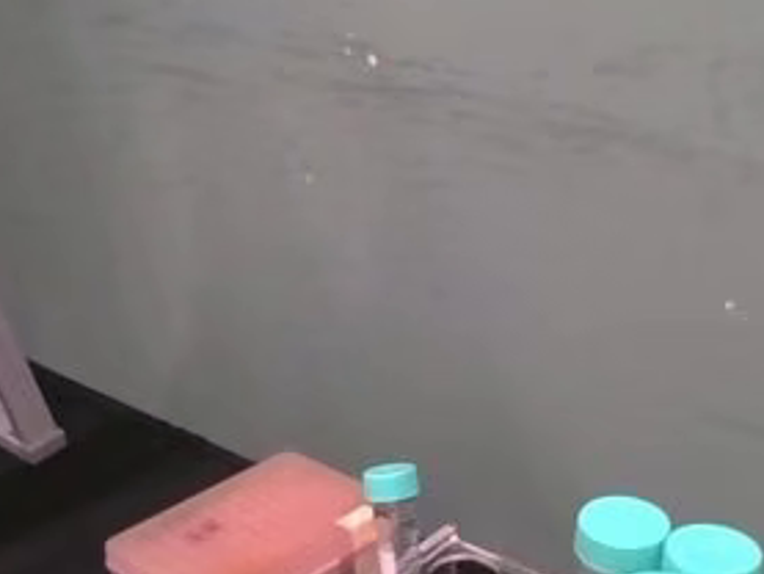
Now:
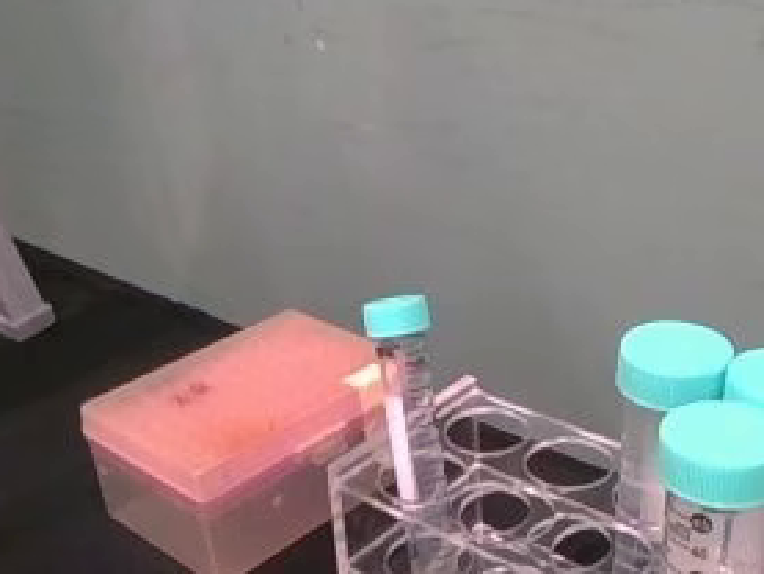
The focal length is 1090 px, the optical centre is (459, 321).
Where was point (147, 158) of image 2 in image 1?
[140, 269]
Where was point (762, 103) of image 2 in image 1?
[710, 258]
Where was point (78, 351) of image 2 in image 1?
[85, 472]
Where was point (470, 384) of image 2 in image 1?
[450, 533]
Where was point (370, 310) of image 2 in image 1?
[371, 476]
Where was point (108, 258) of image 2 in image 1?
[96, 359]
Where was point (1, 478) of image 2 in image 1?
out of view
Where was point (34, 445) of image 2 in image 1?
[54, 568]
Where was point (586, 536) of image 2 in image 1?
out of view
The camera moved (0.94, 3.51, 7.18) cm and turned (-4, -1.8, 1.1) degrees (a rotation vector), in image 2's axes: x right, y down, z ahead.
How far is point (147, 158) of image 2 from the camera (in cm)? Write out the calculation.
Match in image 1: (140, 269)
Lens distortion: small
Corrected for the turn = (140, 269) rotated by (4, 1.8, -1.1) degrees = (174, 199)
Parallax in y = 199 − 158 = 41 px
Pixels from centre = 199 − 321 = -122 px
Depth = (focal length × move down − pixels from centre × move ahead) ÷ parallax = (1090 × 3.51 − (-122) × 7.18) ÷ 41 = (3825.9 − (-875.96)) ÷ 41 = 4701.86 ÷ 41 = 114.7 cm
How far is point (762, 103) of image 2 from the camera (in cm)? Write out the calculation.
Match in image 1: (710, 258)
Lens distortion: small
Corrected for the turn = (710, 258) rotated by (4, 1.8, -1.1) degrees = (746, 175)
Parallax in y = 175 − 103 = 72 px
Pixels from centre = 175 − 321 = -146 px
Depth = (focal length × move down − pixels from centre × move ahead) ÷ parallax = (1090 × 3.51 − (-146) × 7.18) ÷ 72 = (3825.9 − (-1048.28)) ÷ 72 = 4874.18 ÷ 72 = 67.7 cm
